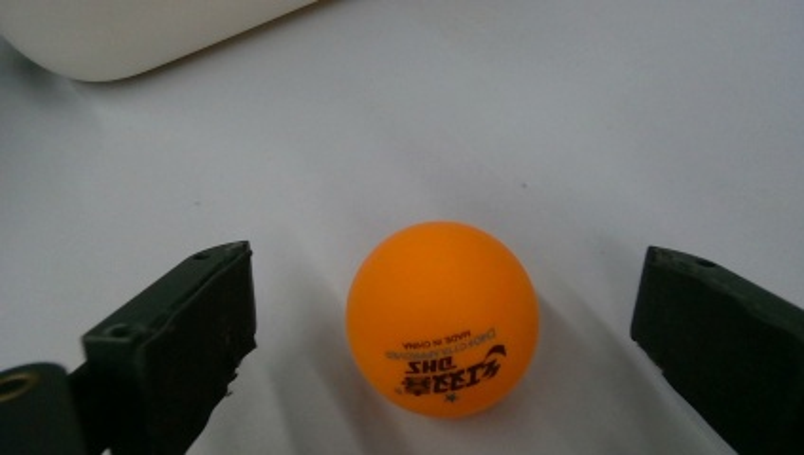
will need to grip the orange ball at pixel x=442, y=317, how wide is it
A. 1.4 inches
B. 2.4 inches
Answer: A.
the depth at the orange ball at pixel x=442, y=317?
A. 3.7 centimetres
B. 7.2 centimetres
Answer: B.
